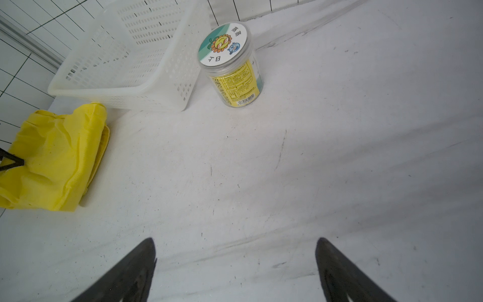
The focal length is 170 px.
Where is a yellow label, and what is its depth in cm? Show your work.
Position in the image: (237, 86)
Edges: (221, 94), (256, 78)
Apparent size = sqrt((256 - 221)^2 + (94 - 78)^2) = 38 px
Physical size: about 5.8 cm
Depth = focal length * physical size / apparent size = 170 * 5.8 / 38 = 25.9 cm
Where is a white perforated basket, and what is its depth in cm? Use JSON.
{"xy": [131, 66], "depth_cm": 47.8}
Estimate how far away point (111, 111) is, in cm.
43.0
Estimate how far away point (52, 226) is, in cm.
34.8
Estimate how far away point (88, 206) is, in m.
0.331
